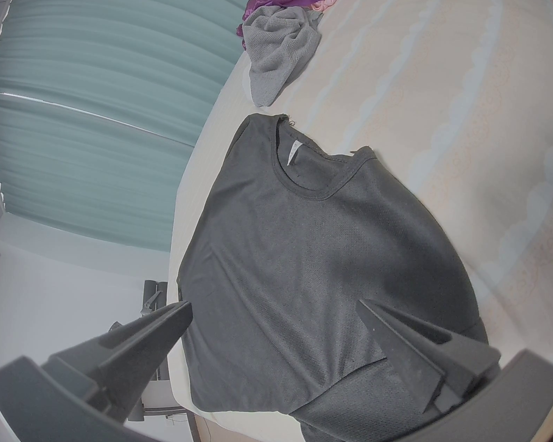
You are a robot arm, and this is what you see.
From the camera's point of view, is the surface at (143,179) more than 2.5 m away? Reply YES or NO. NO
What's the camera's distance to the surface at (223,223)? The camera's distance to the surface at (223,223) comes out to 0.348 m.
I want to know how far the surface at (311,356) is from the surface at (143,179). The surface at (311,356) and the surface at (143,179) sit about 2.008 m from each other.
